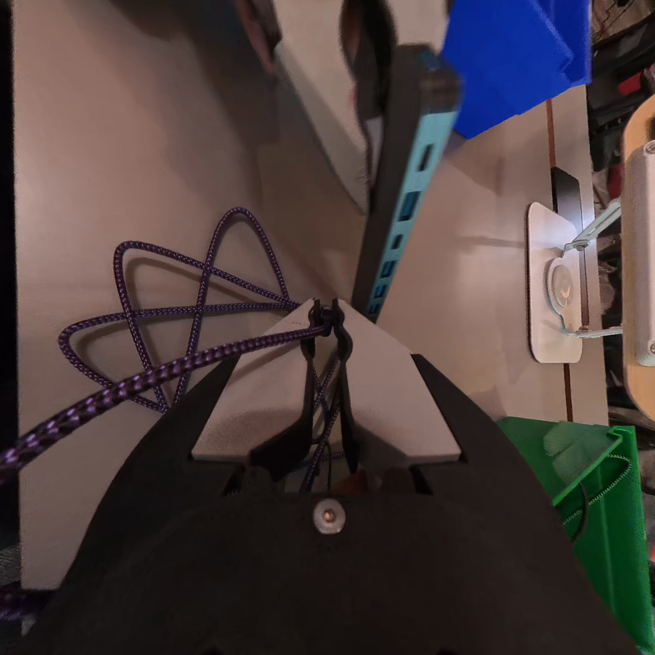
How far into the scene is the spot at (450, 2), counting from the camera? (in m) 0.099 metres
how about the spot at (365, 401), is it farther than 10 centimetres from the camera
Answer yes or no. no
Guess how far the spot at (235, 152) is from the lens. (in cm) 18.0 centimetres
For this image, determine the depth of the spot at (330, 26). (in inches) 3.6 inches
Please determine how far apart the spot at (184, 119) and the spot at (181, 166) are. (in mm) 29 millimetres
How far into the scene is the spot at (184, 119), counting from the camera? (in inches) 6.5 inches
